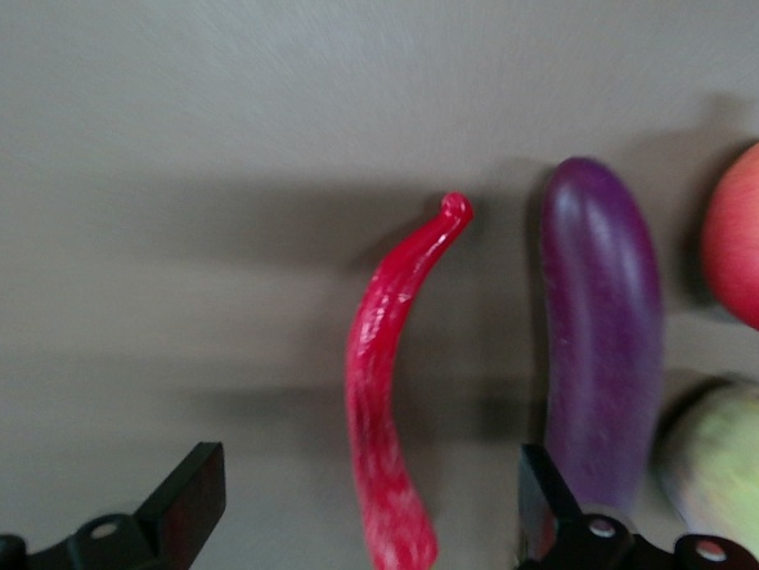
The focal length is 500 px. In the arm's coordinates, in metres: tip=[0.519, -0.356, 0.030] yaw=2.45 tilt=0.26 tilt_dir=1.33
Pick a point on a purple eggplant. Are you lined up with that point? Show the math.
Purple eggplant: pixel (603, 303)
Spot straight below the gripper: (369, 415)
Gap right in the image ≈ 0.078 m
Gap up in the image ≈ 0.047 m
Image right, in the arm's axes = (cos(yaw), sin(yaw)) = (cos(2.45), sin(2.45)) = (-0.770, 0.638)
Image up, in the arm's axes = (-sin(yaw), cos(yaw)) = (-0.638, -0.770)
Move = gap right · image right + gap up · image up = 0.078 · (-0.770, 0.638) + 0.047 · (-0.638, -0.770) = (-0.090, 0.014) m
New position = tip + move = (0.519, -0.356) + (-0.090, 0.014) = (0.429, -0.342) m
Distance to move = √((-0.090)² + 0.014²) = 0.091 m
Lined up (within 0.02 m)? 0.091 ≥ 0.02, so no
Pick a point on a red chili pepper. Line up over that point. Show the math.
Red chili pepper: pixel (402, 541)
Spot straight below the gripper: (369, 415)
Gap right in the image ≈ 0.011 m
Gap up in the image ≈ -0.056 m
Image right, in the arm's axes = (cos(yaw), sin(yaw)) = (cos(2.45), sin(2.45)) = (-0.770, 0.638)
Image up, in the arm's axes = (-sin(yaw), cos(yaw)) = (-0.638, -0.770)
Move = gap right · image right + gap up · image up = 0.011 · (-0.770, 0.638) + (-0.056) · (-0.638, -0.770) = (0.027, 0.050) m
New position = tip + move = (0.519, -0.356) + (0.027, 0.050) = (0.546, -0.306) m
Distance to move = √(0.027² + 0.050²) = 0.057 m
Lined up to begin with (within 0.02 m)? 0.057 ≥ 0.02, so no
